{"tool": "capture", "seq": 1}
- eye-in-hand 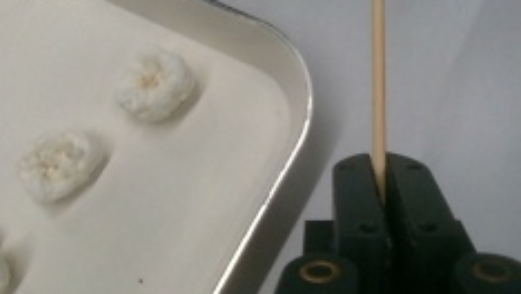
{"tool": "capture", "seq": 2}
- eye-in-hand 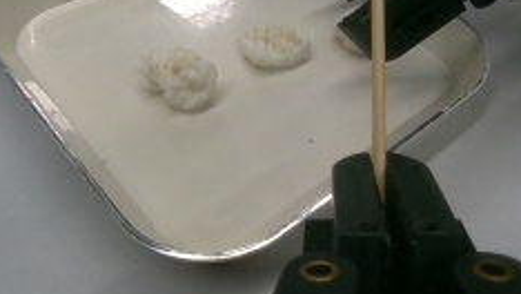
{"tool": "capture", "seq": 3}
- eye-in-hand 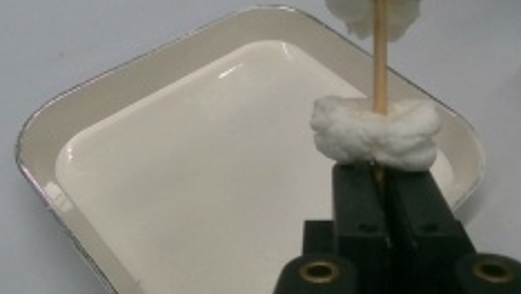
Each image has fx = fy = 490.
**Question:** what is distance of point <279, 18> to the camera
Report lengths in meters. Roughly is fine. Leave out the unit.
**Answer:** 0.26

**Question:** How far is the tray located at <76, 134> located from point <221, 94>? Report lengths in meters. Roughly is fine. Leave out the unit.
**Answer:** 0.07

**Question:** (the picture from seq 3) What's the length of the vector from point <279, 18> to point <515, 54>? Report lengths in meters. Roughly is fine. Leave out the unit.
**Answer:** 0.13

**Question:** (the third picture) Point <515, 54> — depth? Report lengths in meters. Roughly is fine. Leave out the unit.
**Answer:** 0.26

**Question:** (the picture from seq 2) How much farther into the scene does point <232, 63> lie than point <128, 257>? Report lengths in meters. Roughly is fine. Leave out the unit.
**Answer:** 0.05

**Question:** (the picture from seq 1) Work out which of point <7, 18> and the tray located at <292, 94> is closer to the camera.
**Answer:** tray located at <292, 94>

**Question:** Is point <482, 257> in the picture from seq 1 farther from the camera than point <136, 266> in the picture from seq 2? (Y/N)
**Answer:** N

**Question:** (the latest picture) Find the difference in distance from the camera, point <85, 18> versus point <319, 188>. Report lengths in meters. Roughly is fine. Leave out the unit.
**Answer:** 0.09

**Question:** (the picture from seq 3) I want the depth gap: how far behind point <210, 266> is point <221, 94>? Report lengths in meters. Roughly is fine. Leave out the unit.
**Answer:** 0.06

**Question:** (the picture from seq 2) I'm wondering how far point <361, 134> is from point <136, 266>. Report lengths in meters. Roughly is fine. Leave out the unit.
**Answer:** 0.09

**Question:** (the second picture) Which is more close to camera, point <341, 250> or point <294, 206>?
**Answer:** point <341, 250>

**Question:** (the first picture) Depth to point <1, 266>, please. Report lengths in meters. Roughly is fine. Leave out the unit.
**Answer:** 0.15

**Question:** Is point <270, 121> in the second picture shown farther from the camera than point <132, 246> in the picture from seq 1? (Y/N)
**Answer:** Y

